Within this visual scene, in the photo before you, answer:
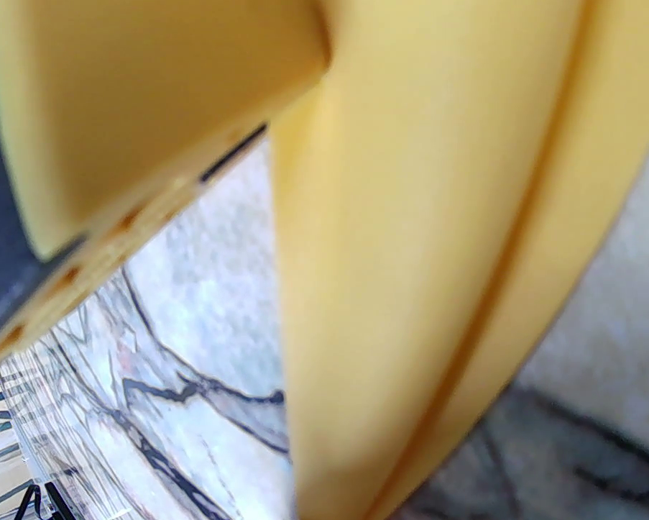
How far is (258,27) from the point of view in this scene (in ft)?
0.151

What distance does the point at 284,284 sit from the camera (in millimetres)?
69

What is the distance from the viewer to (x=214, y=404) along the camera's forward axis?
0.100 meters

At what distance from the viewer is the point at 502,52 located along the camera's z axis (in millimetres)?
40

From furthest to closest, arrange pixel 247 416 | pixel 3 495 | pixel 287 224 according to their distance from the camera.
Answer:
pixel 3 495 > pixel 247 416 > pixel 287 224

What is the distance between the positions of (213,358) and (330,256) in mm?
46

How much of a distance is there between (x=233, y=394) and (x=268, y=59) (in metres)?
0.068

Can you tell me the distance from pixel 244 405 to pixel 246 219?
1.50 inches

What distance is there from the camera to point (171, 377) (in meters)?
0.112

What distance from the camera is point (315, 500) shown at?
79mm

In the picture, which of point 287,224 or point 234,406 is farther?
point 234,406

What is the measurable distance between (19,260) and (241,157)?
0.138 ft

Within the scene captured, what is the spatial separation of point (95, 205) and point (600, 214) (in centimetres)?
4.5

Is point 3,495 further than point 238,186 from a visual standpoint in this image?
Yes

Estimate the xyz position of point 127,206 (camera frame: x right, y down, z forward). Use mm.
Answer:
(-17, -5, 39)

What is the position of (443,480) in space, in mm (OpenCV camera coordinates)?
(17, 31, 62)

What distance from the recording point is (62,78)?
0.105ft

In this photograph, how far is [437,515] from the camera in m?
0.064

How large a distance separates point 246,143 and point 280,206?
1.0cm

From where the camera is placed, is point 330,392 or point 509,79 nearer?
point 509,79

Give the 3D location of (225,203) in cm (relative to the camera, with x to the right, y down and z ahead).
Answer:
(-1.7, -1.0, 8.0)

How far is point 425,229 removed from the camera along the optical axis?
51mm

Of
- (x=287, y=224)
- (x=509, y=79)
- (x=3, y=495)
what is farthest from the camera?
(x=3, y=495)
